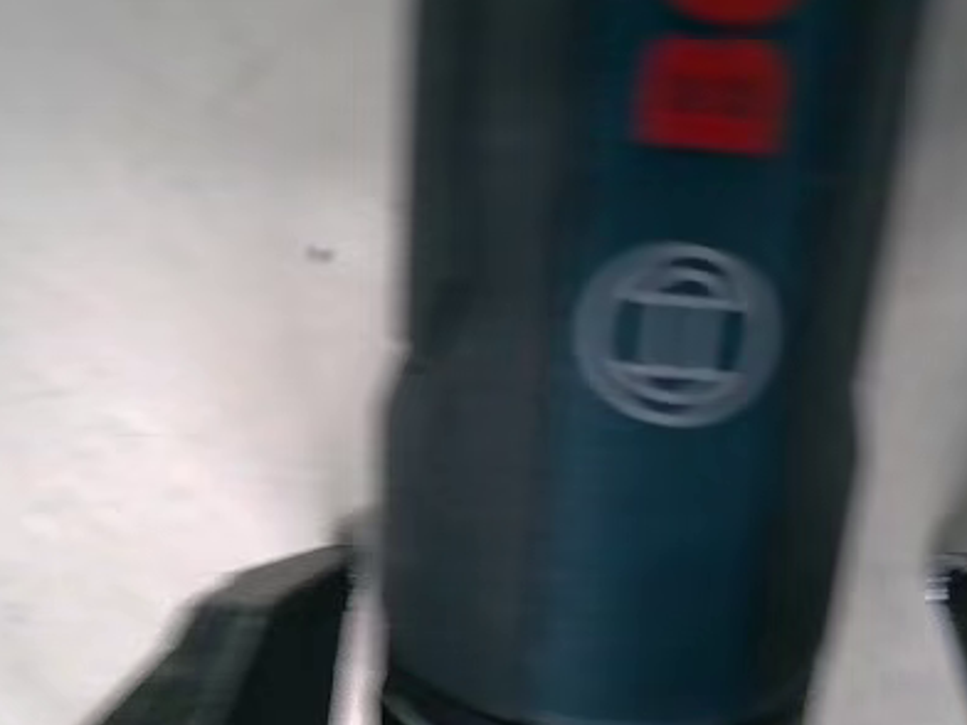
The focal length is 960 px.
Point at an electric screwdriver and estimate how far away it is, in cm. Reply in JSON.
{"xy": [664, 67], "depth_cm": 6.1}
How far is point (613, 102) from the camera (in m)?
0.062
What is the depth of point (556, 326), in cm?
6.7
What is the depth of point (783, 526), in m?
0.075
